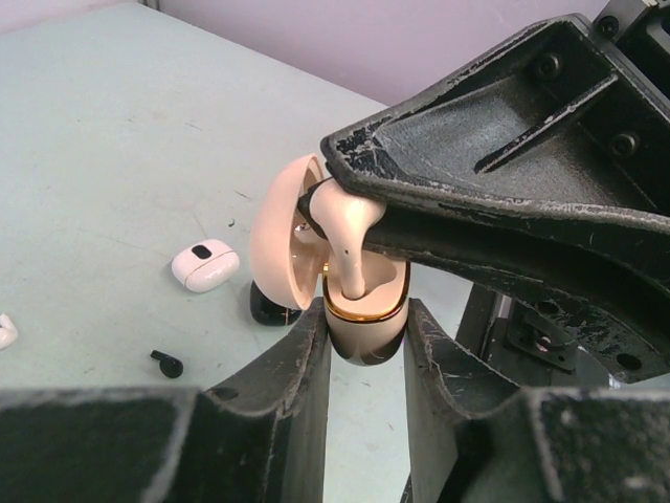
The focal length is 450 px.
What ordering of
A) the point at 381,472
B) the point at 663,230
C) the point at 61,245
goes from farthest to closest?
1. the point at 61,245
2. the point at 381,472
3. the point at 663,230

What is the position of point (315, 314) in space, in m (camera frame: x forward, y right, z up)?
(0.126, -0.005, -0.018)

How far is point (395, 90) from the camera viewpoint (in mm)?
735

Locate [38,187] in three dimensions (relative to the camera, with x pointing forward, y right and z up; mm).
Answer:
(464, -286, 62)

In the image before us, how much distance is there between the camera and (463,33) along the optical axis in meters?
0.639

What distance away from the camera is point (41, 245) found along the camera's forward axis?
1.363 ft

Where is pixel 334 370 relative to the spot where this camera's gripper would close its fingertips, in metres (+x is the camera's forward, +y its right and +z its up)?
(0.226, -0.012, -0.080)

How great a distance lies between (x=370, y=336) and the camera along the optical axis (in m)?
0.113

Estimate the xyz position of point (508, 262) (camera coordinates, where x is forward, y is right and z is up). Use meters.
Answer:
(0.118, 0.047, -0.003)

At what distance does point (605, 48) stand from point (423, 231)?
2.68 inches

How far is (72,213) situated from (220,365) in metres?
0.217

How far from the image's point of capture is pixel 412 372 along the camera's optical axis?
0.105 m

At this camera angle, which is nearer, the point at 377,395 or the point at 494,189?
the point at 494,189

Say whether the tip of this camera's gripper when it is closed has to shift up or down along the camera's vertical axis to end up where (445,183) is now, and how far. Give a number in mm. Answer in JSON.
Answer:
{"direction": "up", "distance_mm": 33}

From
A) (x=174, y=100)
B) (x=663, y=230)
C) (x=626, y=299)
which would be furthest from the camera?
(x=174, y=100)

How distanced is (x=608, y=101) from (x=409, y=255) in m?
0.067

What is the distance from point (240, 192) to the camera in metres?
0.507

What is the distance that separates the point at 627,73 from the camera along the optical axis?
0.108 m

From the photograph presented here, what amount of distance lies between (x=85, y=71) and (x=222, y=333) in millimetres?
449

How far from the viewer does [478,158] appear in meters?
0.105

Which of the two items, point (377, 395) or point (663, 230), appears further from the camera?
point (377, 395)

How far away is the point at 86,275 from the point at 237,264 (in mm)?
123

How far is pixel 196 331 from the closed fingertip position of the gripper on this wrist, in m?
0.267

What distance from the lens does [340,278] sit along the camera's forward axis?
10.7cm

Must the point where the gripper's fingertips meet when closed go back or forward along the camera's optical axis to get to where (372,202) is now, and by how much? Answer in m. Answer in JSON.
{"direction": "back", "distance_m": 0.048}

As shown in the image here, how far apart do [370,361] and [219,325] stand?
0.944 feet
